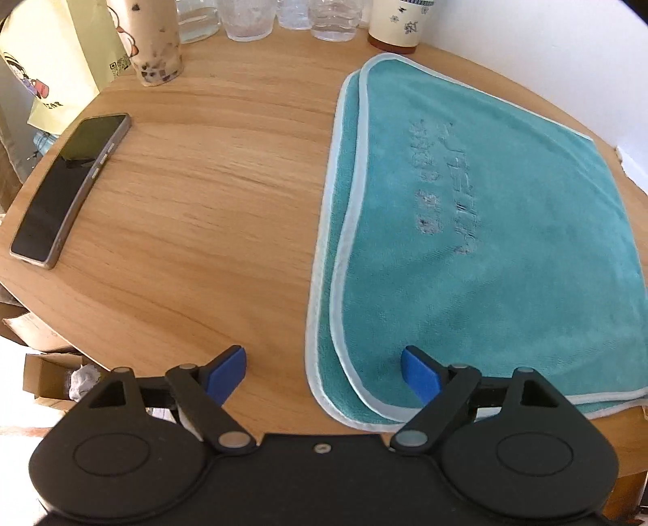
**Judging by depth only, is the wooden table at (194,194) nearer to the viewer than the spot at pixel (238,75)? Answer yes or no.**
Yes

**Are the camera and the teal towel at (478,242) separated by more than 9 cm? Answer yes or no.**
Yes

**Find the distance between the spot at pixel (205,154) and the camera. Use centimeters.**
22

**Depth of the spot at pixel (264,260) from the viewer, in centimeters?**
19

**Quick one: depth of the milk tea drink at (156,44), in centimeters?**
20

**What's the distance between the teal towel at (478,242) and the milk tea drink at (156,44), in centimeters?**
36

